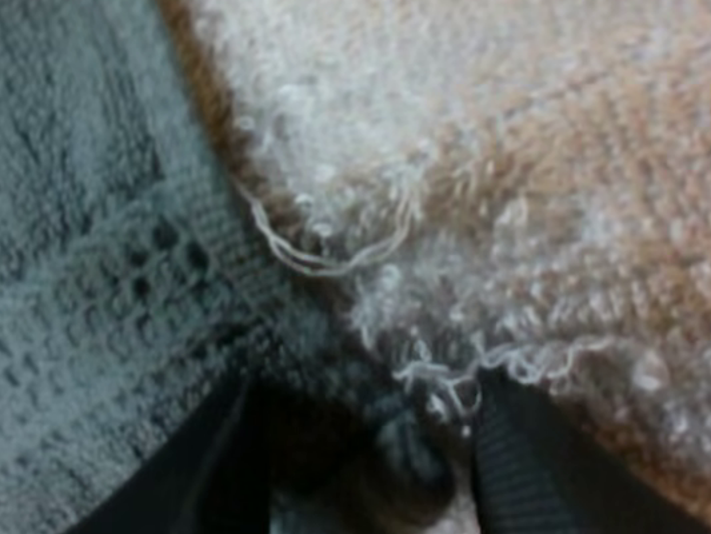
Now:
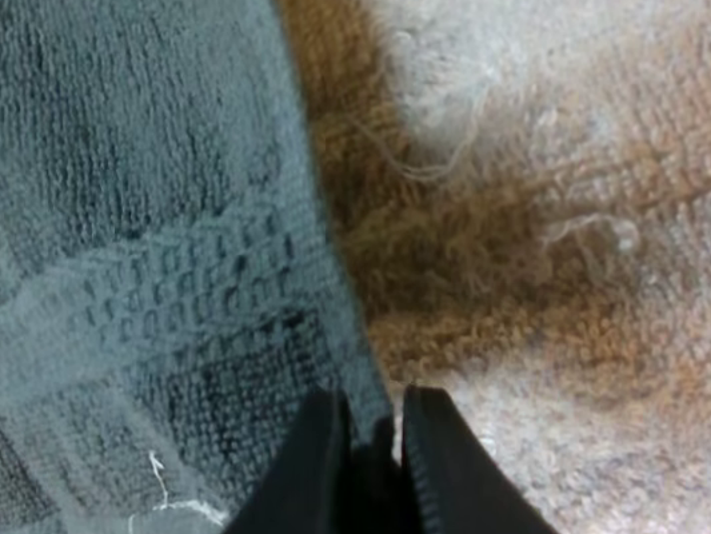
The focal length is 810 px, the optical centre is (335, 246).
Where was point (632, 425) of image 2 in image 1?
out of view
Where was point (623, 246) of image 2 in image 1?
[634, 382]
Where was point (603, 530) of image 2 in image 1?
out of view
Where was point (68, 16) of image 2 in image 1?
out of view
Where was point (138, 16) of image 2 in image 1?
out of view
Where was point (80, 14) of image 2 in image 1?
out of view
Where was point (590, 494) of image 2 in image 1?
out of view
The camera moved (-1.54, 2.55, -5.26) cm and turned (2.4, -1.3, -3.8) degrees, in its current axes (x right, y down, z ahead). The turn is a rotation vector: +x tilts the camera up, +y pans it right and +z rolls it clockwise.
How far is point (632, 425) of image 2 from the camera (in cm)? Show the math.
In image 1: out of view, so can't triangulate
Depth ≈ 16.4 cm
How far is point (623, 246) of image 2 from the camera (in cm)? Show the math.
In image 1: (634, 382)
Lens distortion: small
Without the rotation = (634, 382) rotated by (-2.4, 1.3, 3.8) degrees = (647, 439)
Disparity in y = 439 − 246 = 193 px
Pixels from centre = 439 − 246 = 193 px
Depth = (focal length × move down − pixels from centre × move ahead) / disparity = (810 × 2.55 − 193 × (-5.26)) / 193 = (2065.5 − (-1015.18)) / 193 = 3080.68 / 193 = 16.0 cm
